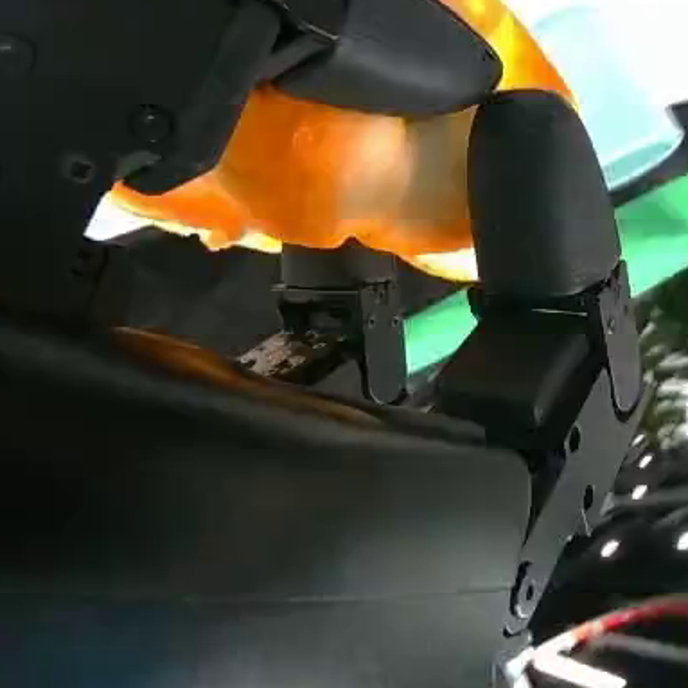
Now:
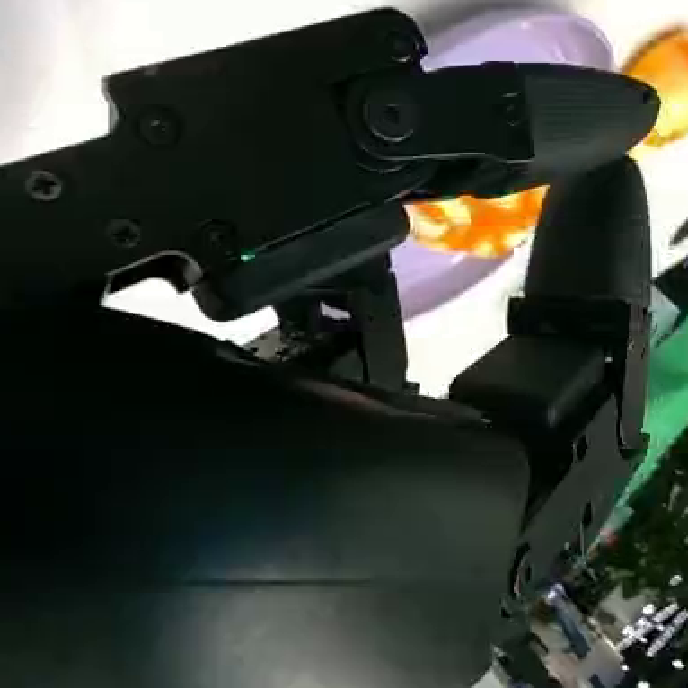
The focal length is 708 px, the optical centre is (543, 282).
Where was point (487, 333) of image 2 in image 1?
hidden
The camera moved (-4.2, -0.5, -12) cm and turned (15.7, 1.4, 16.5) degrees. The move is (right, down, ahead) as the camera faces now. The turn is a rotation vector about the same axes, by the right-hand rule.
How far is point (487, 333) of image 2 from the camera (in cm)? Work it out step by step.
In image 1: hidden, so can't triangulate
Estimated depth ≈ 58.7 cm
